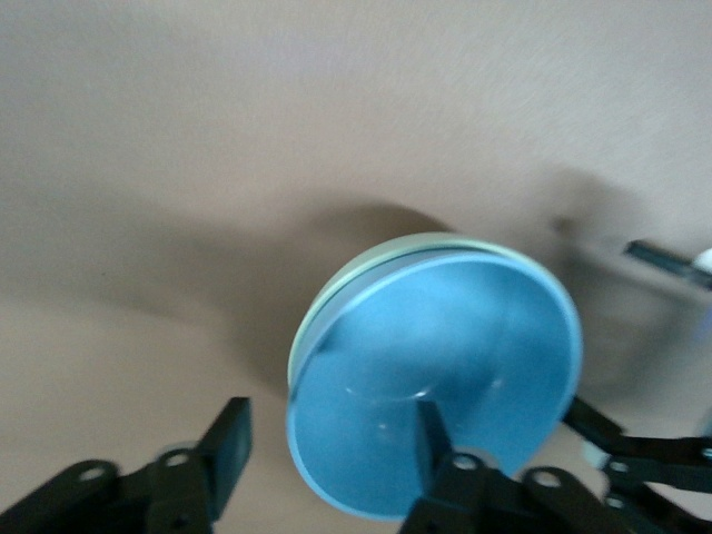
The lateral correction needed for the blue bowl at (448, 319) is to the right.
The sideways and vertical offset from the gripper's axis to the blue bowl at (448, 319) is 0.058 meters to the right and 0.031 meters up.
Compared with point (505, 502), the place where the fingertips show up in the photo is higher.
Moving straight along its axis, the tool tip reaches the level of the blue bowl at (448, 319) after 0.068 meters.
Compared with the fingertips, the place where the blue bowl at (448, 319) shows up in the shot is higher.
